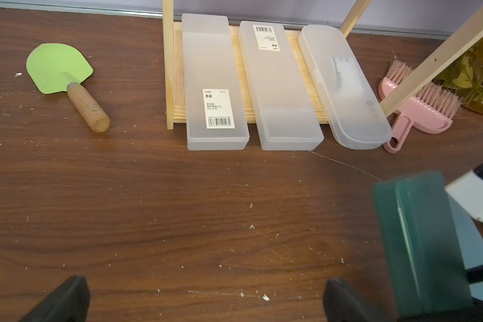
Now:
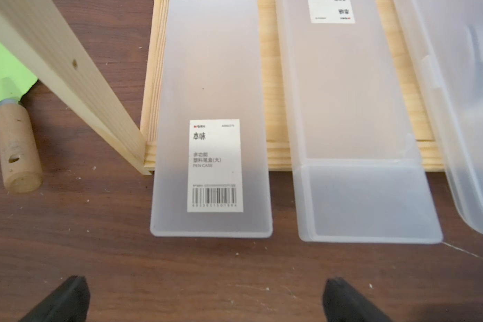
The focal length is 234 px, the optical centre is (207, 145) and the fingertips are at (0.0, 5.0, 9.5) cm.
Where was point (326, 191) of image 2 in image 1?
[272, 120]
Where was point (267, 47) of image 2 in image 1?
[237, 63]
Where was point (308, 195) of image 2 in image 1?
[264, 122]
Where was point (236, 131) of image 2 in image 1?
[227, 94]
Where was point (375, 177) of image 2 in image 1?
[294, 115]
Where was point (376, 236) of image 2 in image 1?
[296, 138]
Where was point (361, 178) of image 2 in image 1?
[287, 116]
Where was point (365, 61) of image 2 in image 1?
[286, 68]
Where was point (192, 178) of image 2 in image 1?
[207, 114]
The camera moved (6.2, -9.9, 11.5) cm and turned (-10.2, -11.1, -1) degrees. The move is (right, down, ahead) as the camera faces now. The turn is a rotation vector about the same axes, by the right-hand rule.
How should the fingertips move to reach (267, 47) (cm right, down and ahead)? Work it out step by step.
Same point in image 1: (237, 63)
Lens distortion: small, but non-square pixels can throw off triangulation
Estimated depth ≈ 20.2 cm
Right of the camera ≈ 5.2 cm
Down from the camera ≈ -8.0 cm
Offset = (right, down, depth) - fingertips = (5.2, -8.0, 20.2) - (0.0, 5.0, 9.5) = (5.2, -13.0, 10.7) cm
Between the fingers? no
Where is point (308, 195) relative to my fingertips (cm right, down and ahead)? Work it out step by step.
Same point in image 1: (264, 122)
Lens distortion: small
With the camera's turn undone = (264, 122) rotated by (10.2, 11.1, 1) degrees = (319, 77)
Parallax in y = 77 - 195 = -118 px
Pixels from centre = 77 - 145 = -68 px
Depth = (focal length · move down - pixels from centre · move ahead) / parallax = (234 · (-9.9) - (-68) · 11.5) / (-118) = (-2316.6 - (-782)) / (-118) = -1534.6 / (-118) = 13.0 cm
Right of the camera ≈ 5.7 cm
Down from the camera ≈ 2.6 cm
Offset = (right, down, depth) - fingertips = (5.7, 2.6, 13.0) - (0.0, 5.0, 9.5) = (5.7, -2.4, 3.5) cm
Between the fingers? no
